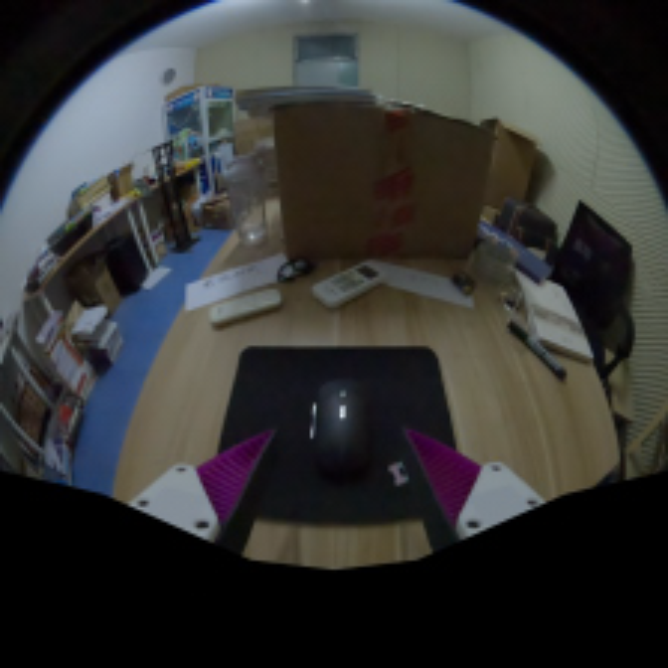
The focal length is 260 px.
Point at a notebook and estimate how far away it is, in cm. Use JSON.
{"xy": [553, 317], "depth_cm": 36.9}
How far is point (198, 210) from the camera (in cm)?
235.1
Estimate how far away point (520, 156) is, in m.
1.204
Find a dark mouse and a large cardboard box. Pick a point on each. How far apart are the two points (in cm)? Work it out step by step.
Dark mouse: at (341, 430), depth ~ 22.2 cm
Large cardboard box: at (356, 183), depth ~ 38.7 cm
Offset across the image ~ 34.0 cm
Depth offset = 38.7 - 22.2 = 16.5 cm
Straight-line distance = sqrt(offset across the image**2 + depth offset**2) = sqrt(34.0**2 + 16.5**2) = 37.8 cm
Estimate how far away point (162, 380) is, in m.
0.307
